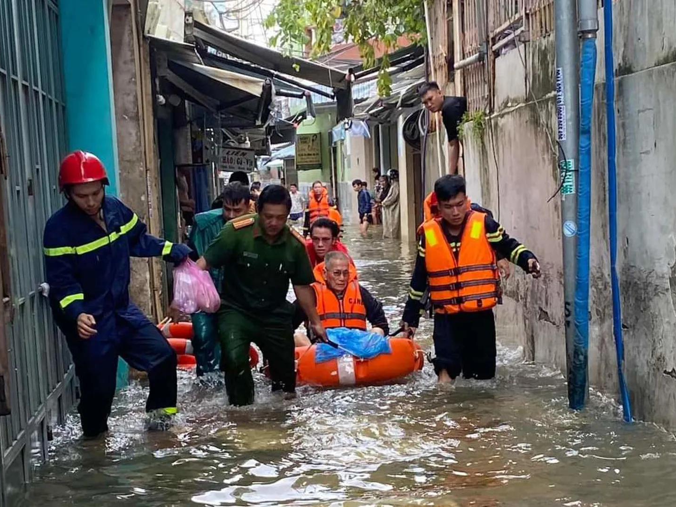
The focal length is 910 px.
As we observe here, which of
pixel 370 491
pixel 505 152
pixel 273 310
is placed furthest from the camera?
pixel 505 152

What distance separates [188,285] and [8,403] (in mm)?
2632

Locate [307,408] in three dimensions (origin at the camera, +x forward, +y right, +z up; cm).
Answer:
(668, -23, -114)

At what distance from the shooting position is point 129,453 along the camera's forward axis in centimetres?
557

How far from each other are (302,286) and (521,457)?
2.18 metres

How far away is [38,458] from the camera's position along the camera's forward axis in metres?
5.24

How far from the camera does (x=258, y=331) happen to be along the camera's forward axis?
6700mm

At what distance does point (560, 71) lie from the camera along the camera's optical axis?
5.79 metres

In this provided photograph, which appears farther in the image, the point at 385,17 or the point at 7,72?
the point at 385,17

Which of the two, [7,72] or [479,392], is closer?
[7,72]

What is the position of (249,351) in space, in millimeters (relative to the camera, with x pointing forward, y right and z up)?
(7162, -692, -774)

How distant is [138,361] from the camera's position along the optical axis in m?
5.80

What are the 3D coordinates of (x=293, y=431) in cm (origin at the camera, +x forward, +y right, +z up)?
(606, -30, -118)

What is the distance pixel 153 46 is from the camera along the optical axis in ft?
34.1

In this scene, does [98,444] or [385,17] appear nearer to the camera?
[98,444]

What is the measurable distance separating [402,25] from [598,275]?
29.9 ft

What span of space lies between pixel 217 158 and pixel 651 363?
12.2 meters

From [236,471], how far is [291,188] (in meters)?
25.3

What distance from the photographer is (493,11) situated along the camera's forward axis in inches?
375

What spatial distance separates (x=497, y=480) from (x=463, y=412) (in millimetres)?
1573

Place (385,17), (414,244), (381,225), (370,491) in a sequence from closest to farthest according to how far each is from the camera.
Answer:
(370,491) → (385,17) → (414,244) → (381,225)

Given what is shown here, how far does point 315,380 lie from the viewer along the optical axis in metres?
7.24

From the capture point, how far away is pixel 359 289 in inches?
306
